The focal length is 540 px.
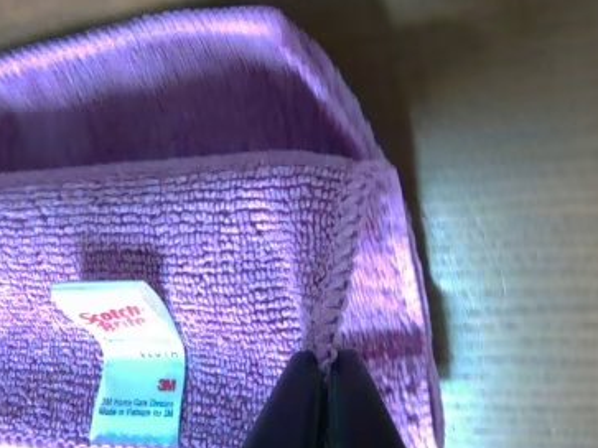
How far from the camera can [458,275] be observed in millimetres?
137

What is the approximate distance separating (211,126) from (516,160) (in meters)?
0.07

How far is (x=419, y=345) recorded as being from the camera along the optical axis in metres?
0.13

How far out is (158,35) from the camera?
126 millimetres

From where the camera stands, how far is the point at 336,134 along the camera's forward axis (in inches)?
4.79

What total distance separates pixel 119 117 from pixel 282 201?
55 mm

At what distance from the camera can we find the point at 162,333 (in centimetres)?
13.1

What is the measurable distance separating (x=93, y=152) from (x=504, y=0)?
10.7 centimetres

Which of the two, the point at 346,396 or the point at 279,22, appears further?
the point at 279,22

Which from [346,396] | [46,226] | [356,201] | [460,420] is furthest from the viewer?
[460,420]

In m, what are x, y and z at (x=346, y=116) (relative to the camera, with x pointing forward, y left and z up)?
(0.120, -0.011, 0.025)

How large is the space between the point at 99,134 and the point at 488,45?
0.10m

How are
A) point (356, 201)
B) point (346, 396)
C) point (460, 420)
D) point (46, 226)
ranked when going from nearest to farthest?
point (346, 396), point (356, 201), point (46, 226), point (460, 420)

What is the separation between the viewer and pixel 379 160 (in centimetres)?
11.9

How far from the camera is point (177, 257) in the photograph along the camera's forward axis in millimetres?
123

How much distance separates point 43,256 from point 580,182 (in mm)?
129

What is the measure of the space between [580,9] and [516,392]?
0.10 m

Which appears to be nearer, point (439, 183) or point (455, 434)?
point (439, 183)

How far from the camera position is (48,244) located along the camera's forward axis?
0.13m

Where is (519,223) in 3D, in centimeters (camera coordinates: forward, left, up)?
(12.7, -5.3, 0.0)

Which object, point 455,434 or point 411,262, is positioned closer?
point 411,262

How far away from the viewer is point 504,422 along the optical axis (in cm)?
15.3

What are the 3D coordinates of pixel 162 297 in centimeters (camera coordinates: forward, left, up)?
(12.8, 3.2, -1.7)
